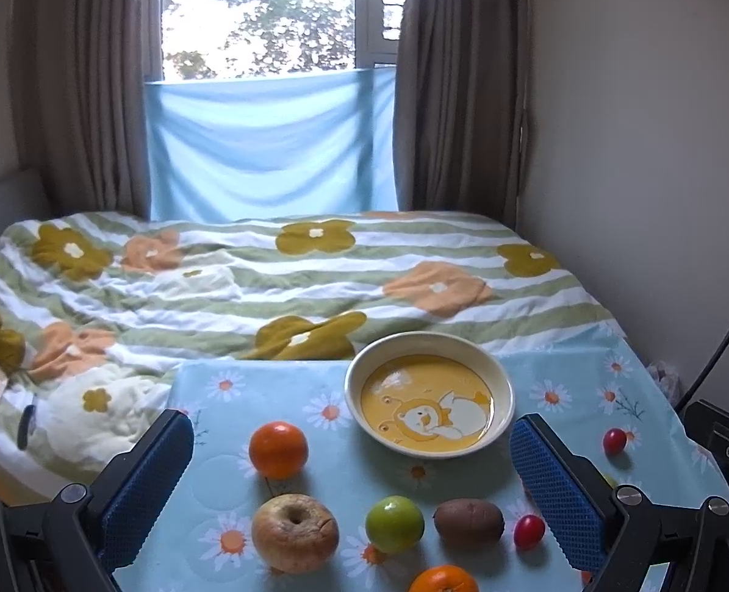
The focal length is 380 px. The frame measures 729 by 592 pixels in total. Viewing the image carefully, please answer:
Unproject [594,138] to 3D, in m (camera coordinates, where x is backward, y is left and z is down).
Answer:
(-1.010, -0.775, -0.532)

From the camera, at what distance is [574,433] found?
1.281 feet

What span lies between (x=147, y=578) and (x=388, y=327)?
0.685 metres

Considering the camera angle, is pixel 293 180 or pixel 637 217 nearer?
pixel 637 217

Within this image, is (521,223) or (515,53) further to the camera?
(521,223)

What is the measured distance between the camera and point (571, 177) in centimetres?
117.8

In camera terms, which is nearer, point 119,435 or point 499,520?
point 499,520

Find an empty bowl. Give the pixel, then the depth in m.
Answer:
(502, 388), 0.428 m

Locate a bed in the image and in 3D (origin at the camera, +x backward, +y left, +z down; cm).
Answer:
(234, 294), at (-98.2, 35.3, -0.6)

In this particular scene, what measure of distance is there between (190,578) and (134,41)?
1669 millimetres

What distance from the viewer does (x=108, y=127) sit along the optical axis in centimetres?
114.9

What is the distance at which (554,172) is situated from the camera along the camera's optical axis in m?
1.270

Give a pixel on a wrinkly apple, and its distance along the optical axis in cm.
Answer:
(295, 533), 24.3 cm

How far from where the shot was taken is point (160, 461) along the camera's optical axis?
0.083 m

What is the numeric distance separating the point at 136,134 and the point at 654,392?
1.818 meters

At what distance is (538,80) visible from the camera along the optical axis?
1.227 m

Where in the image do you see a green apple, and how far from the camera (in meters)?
(394, 524), 0.267 meters

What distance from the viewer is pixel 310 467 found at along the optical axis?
0.363m

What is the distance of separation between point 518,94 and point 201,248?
138.3 centimetres

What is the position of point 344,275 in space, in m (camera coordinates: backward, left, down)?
(-1.057, 0.056, -0.057)

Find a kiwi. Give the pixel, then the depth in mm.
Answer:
(469, 522), 275 mm

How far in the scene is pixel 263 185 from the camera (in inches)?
62.46
